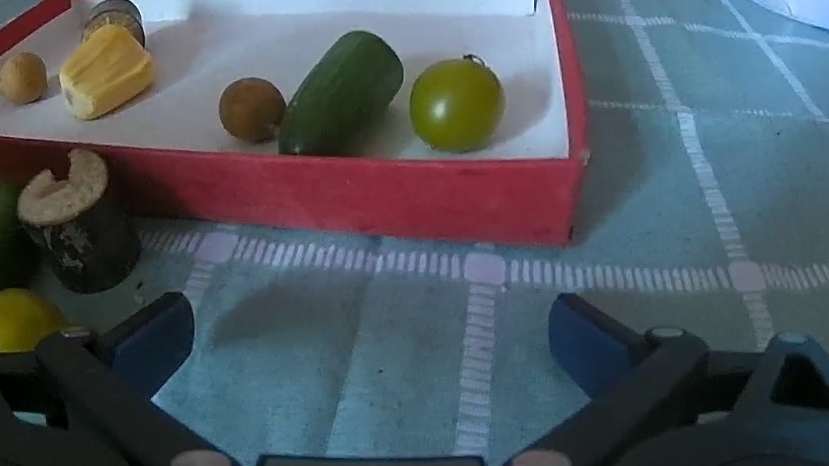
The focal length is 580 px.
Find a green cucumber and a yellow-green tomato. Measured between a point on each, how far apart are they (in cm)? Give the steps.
Green cucumber: pixel (351, 87), depth ≈ 21.4 cm
Yellow-green tomato: pixel (455, 94), depth ≈ 20.5 cm
Difference across the image ≈ 3.8 cm
Depth difference = 21.4 − 20.5 = 0.9 cm
Straight-line distance = √(difference across the image² + depth difference²) = √(3.8² + 0.9²) = 3.9 cm
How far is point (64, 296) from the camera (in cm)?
17.5
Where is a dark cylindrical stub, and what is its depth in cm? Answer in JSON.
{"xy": [87, 239], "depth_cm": 16.6}
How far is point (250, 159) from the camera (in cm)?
17.2
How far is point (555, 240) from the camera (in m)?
0.18
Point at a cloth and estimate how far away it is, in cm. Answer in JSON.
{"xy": [784, 175], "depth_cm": 20.1}
